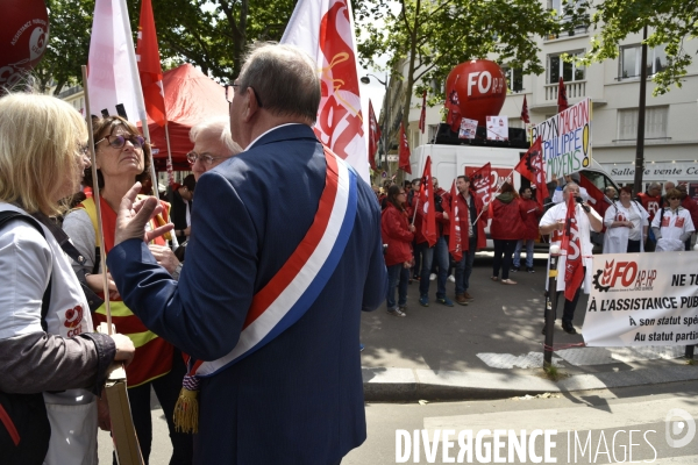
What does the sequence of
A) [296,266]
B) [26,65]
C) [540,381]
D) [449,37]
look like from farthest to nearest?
[449,37] → [540,381] → [26,65] → [296,266]

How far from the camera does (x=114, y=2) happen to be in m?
3.10

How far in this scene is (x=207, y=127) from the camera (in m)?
2.78

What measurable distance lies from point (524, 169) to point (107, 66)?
685 cm

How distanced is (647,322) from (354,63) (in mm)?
4261

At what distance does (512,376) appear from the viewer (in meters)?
5.64

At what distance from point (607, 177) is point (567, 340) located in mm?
8025

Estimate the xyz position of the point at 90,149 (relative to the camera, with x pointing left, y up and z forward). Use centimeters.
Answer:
(74, 24, 167)

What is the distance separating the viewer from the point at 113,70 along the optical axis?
121 inches

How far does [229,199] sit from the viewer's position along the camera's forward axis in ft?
4.77

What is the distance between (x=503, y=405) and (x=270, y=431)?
3959mm

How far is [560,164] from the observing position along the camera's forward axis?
297 inches

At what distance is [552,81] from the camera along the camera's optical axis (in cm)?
3028

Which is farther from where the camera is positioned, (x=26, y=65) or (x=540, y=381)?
(x=540, y=381)

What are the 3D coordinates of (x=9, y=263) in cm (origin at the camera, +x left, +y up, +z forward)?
(82, -7, 141)

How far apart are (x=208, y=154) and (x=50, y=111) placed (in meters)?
1.16

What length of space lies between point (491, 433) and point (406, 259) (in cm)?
370

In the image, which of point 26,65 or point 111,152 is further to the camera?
point 26,65

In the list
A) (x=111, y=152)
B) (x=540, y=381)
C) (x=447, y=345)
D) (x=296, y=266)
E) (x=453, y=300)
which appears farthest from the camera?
(x=453, y=300)

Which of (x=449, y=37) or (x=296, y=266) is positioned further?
(x=449, y=37)

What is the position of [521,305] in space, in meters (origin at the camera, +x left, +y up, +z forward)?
(-2.61, -1.10, 8.83)

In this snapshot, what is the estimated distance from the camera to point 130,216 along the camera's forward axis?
5.42 ft

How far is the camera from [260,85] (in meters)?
1.67
